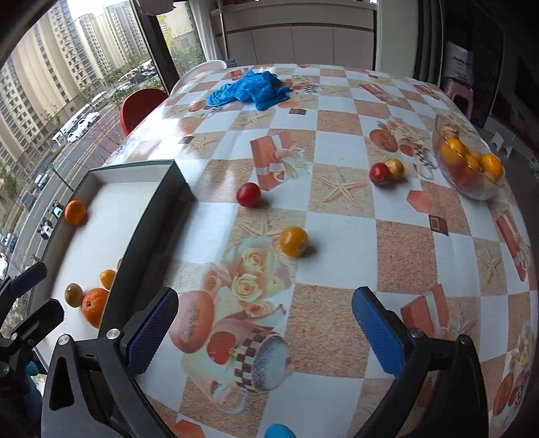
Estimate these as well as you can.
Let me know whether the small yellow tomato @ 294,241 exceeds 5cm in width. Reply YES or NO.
NO
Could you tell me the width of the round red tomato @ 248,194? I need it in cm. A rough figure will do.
Just about 2cm.
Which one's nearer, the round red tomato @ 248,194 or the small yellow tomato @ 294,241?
Pretty sure it's the small yellow tomato.
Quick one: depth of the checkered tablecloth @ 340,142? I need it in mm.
The camera is 228mm from the checkered tablecloth @ 340,142.
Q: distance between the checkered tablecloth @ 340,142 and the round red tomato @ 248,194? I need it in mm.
About 142mm, straight-line.
